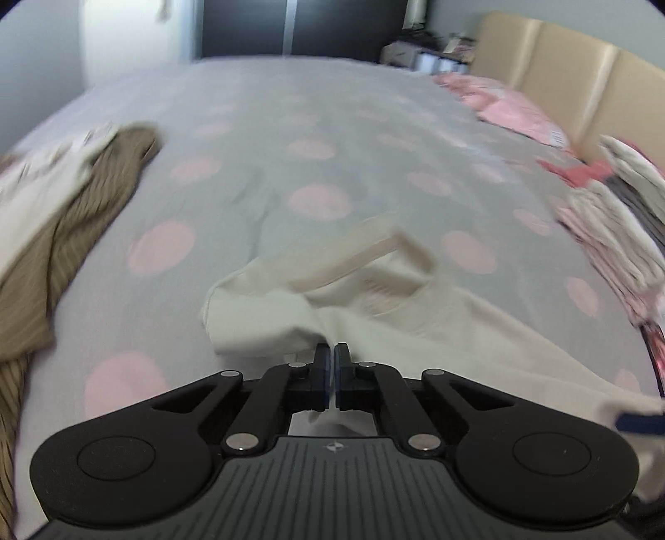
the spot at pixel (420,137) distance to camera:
57.0 cm
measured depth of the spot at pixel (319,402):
9.5 cm
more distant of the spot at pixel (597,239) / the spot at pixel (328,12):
the spot at pixel (328,12)
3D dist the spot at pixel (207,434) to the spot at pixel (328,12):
250.5 cm
